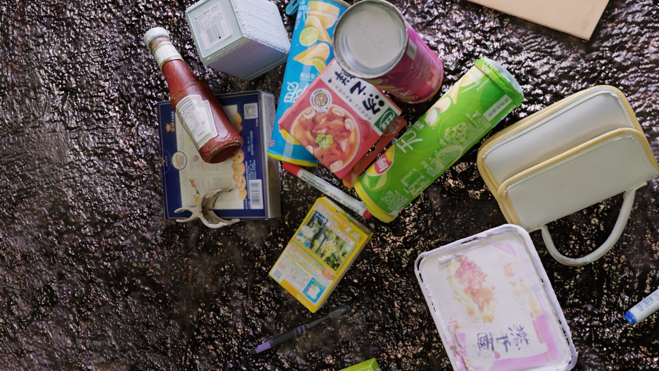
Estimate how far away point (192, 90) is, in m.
0.62
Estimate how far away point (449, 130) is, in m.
0.53
